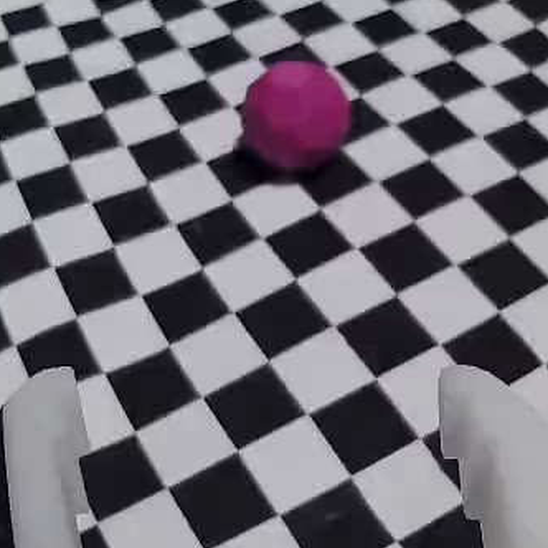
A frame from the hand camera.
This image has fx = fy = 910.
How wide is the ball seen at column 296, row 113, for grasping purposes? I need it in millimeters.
roughly 34 mm
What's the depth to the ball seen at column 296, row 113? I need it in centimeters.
Depth: 26.3 cm.
